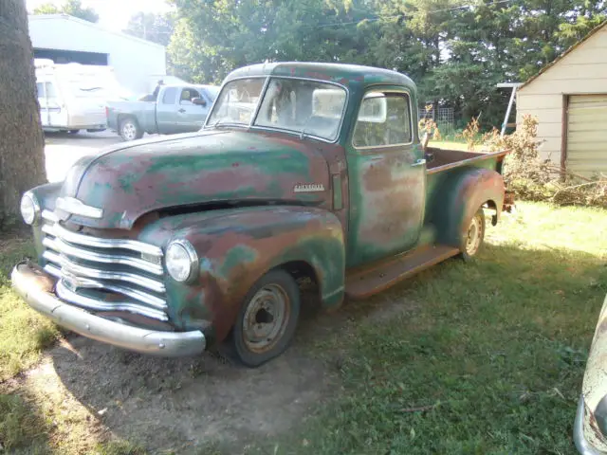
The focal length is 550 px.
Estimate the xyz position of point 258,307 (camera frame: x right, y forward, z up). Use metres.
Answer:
(-0.29, 3.49, -0.51)

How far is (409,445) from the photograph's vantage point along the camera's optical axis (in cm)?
292

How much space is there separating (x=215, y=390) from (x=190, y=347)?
0.65 meters

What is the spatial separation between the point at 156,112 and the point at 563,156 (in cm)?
1108

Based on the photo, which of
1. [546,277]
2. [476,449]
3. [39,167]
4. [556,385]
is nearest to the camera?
[476,449]

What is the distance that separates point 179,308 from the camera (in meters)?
3.04

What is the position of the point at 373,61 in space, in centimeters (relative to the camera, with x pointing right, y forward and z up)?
(342, 2675, 817)

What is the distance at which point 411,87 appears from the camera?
16.5ft

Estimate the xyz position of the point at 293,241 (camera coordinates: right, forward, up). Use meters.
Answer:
(-0.06, 3.44, -0.09)

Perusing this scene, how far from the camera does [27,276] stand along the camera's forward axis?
3688 mm

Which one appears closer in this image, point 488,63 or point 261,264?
point 261,264

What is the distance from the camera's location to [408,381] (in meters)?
3.52

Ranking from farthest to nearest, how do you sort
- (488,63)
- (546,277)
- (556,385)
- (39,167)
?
1. (488,63)
2. (39,167)
3. (546,277)
4. (556,385)

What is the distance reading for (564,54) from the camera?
9.75 meters

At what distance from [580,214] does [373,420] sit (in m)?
6.30

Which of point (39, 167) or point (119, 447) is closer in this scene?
point (119, 447)

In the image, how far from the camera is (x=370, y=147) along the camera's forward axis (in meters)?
4.44

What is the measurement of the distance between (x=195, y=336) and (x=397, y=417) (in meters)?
1.26

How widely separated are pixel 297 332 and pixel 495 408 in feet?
5.14

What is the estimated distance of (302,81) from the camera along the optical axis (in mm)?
4395

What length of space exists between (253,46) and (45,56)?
34.8 feet

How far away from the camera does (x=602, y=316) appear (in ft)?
9.62

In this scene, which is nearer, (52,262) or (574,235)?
(52,262)
